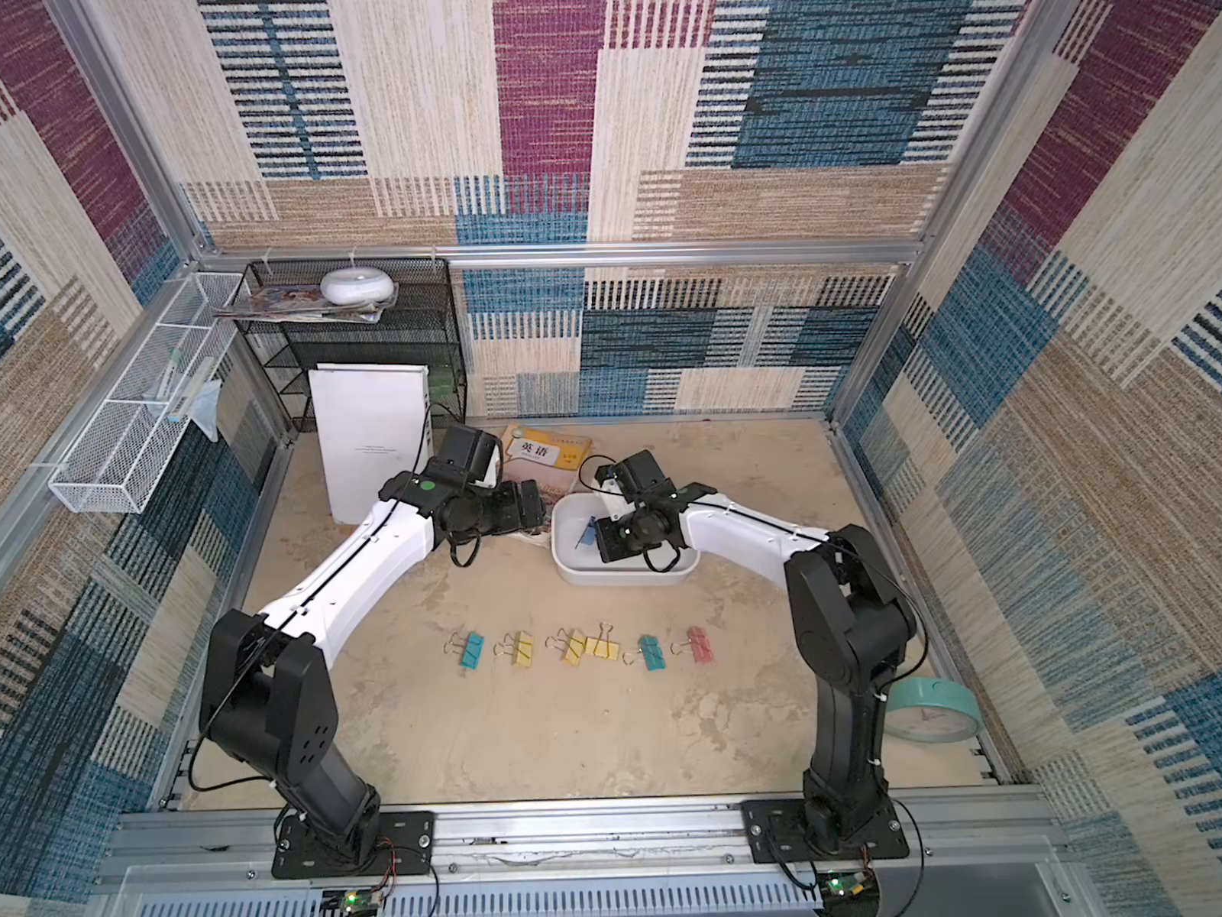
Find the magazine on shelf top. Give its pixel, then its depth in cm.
(306, 302), 92.0 cm
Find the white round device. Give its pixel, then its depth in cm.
(353, 286), 87.9 cm
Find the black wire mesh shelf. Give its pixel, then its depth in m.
(418, 328), 1.100 m
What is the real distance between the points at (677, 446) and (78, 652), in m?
1.01
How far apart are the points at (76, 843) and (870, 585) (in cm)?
94.8
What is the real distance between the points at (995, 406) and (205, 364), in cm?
114.2
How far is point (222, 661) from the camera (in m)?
0.45
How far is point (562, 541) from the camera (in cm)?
103.3
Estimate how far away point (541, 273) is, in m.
1.01
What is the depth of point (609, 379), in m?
1.20
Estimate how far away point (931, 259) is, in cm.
95.8
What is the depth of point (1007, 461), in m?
0.82
